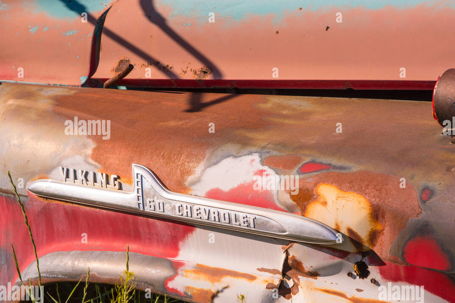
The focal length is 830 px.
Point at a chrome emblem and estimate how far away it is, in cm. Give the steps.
Location: (179, 206)
Endpoints: (33, 181), (340, 237)
Size in pixels = sqrt((340 - 33)^2 + (237 - 181)^2) = 312 px
True size: about 47.5 cm
Distance = focal length * true size / size in pixels = 830 * 47.5 / 312 = 126.4 cm
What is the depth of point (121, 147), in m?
1.320
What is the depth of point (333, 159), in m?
1.188
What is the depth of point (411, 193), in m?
1.119
